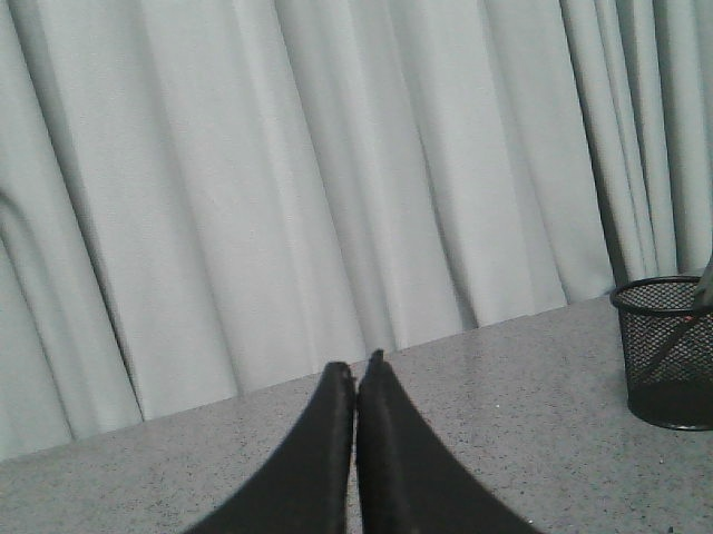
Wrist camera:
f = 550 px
**Question:** What's the depth to point (446, 109)?
**Answer:** 66.7 cm

**Question:** Point (39, 135) is how far from the camera?
**Answer:** 54.6 cm

**Question:** Does the gap between the lens and point (138, 327) exceed 20 cm? Yes or no?
**Answer:** yes

**Question:** Guess how far point (625, 353) is from the lens.
**Answer:** 45.5 cm

**Question:** Compare the depth of point (194, 354) and point (691, 497); which is closer to the camera?
**Answer:** point (691, 497)

**Question:** From where this photo was taken, how far away is point (35, 50)?
**Answer:** 55.6 cm

